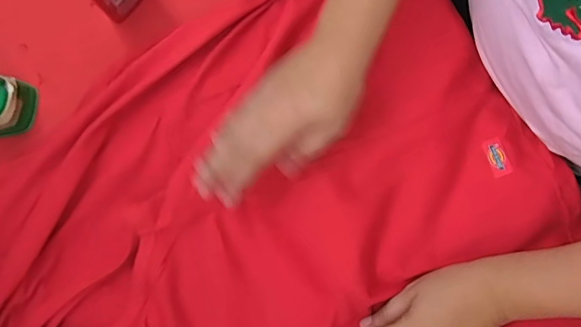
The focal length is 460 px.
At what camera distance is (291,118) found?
0.400m

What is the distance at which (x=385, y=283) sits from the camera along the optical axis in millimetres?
466

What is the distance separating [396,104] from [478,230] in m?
0.152

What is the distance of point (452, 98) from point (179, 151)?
0.288 metres

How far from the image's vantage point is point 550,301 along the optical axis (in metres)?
0.382

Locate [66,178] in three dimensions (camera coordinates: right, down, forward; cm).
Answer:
(-21.1, 1.2, 47.9)

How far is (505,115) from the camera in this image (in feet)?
1.534

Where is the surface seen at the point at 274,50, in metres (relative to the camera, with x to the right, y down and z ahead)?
(-0.016, -0.125, 0.501)

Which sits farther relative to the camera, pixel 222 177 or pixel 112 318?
pixel 112 318

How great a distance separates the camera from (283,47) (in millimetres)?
502

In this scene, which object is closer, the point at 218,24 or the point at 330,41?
the point at 330,41

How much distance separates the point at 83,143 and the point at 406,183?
0.321 m

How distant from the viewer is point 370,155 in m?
0.464

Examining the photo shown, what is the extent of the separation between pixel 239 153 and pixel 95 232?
178 mm

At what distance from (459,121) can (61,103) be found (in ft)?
1.424

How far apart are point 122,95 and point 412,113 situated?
11.49 inches

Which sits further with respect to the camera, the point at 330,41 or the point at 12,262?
the point at 12,262

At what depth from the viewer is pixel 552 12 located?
0.799ft

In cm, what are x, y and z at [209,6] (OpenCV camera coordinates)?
(-9.2, -18.6, 54.2)

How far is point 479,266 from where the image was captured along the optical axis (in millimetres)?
422

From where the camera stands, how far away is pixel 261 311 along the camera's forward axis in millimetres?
483
